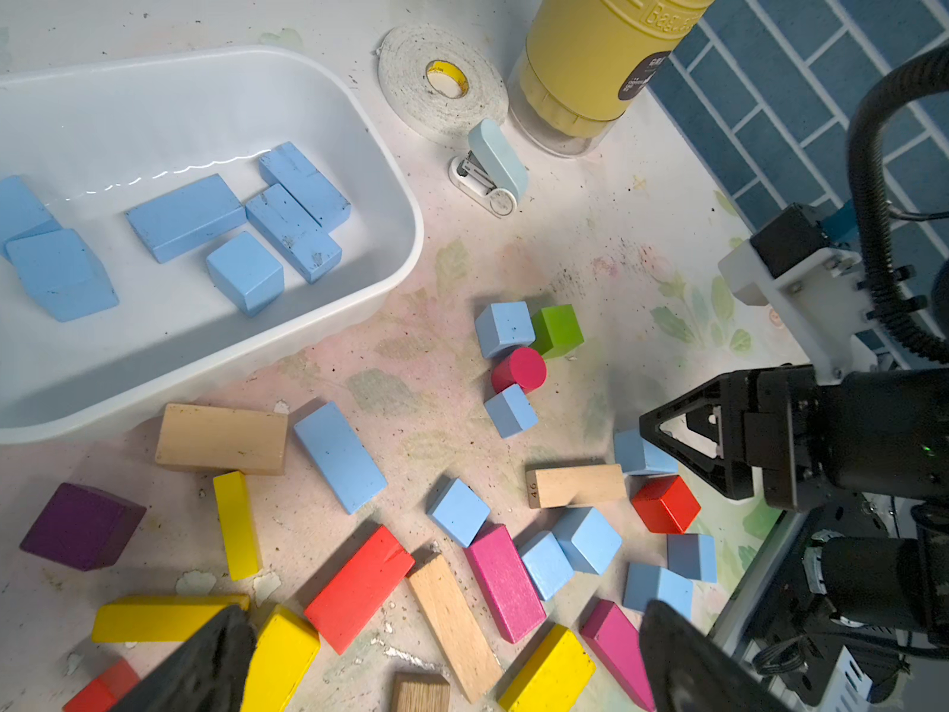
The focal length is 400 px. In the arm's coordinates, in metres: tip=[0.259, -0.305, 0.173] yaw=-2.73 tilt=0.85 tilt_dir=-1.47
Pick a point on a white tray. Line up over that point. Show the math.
White tray: pixel (110, 132)
Where the gripper would land: (357, 562)
Error right in the picture ≈ -0.155 m
Error up in the picture ≈ 0.217 m
Picture right, in the arm's axes = (cos(yaw), sin(yaw)) = (cos(-2.73), sin(-2.73)) = (-0.916, -0.400)
Picture up, in the arm's axes = (-sin(yaw), cos(yaw)) = (0.400, -0.916)
Move = error right × picture right + error up × picture up = -0.155 × (-0.916, -0.400) + 0.217 × (0.400, -0.916) = (0.229, -0.137) m
Goal = tip + move = (0.259, -0.305) + (0.229, -0.137) = (0.488, -0.442) m
Length of the move = √(0.229² + (-0.137)²) = 0.267 m
Already lined up (within 0.02 m)? 0.267 ≥ 0.02, so no
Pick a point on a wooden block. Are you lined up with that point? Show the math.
Wooden block: pixel (209, 438)
Where the gripper would land: (357, 562)
Error right in the picture ≈ -0.081 m
Error up in the picture ≈ 0.058 m
Picture right, in the arm's axes = (cos(yaw), sin(yaw)) = (cos(-2.73), sin(-2.73)) = (-0.916, -0.400)
Picture up, in the arm's axes = (-sin(yaw), cos(yaw)) = (0.400, -0.916)
Move = error right × picture right + error up × picture up = -0.081 × (-0.916, -0.400) + 0.058 × (0.400, -0.916) = (0.097, -0.021) m
Goal = tip + move = (0.259, -0.305) + (0.097, -0.021) = (0.356, -0.326) m
Length of the move = √(0.097² + (-0.021)²) = 0.099 m
Lined up (within 0.02 m)? 0.099 ≥ 0.02, so no
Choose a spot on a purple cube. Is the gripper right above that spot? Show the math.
Purple cube: pixel (86, 523)
Where the gripper would land: (357, 562)
Error right in the picture ≈ -0.126 m
Error up in the picture ≈ 0.020 m
Picture right, in the arm's axes = (cos(yaw), sin(yaw)) = (cos(-2.73), sin(-2.73)) = (-0.916, -0.400)
Picture up, in the arm's axes = (-sin(yaw), cos(yaw)) = (0.400, -0.916)
Move = error right × picture right + error up × picture up = -0.126 × (-0.916, -0.400) + 0.020 × (0.400, -0.916) = (0.123, 0.032) m
Goal = tip + move = (0.259, -0.305) + (0.123, 0.032) = (0.382, -0.273) m
Length of the move = √(0.123² + 0.032²) = 0.127 m
Lined up (within 0.02 m)? 0.127 ≥ 0.02, so no
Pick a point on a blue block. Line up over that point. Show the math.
Blue block: pixel (323, 431)
Where the gripper would land: (357, 562)
Error right in the picture ≈ -0.025 m
Error up in the picture ≈ 0.069 m
Picture right, in the arm's axes = (cos(yaw), sin(yaw)) = (cos(-2.73), sin(-2.73)) = (-0.916, -0.400)
Picture up, in the arm's axes = (-sin(yaw), cos(yaw)) = (0.400, -0.916)
Move = error right × picture right + error up × picture up = -0.025 × (-0.916, -0.400) + 0.069 × (0.400, -0.916) = (0.051, -0.053) m
Goal = tip + move = (0.259, -0.305) + (0.051, -0.053) = (0.310, -0.358) m
Length of the move = √(0.051² + (-0.053)²) = 0.074 m
Already lined up (within 0.02 m)? 0.074 ≥ 0.02, so no
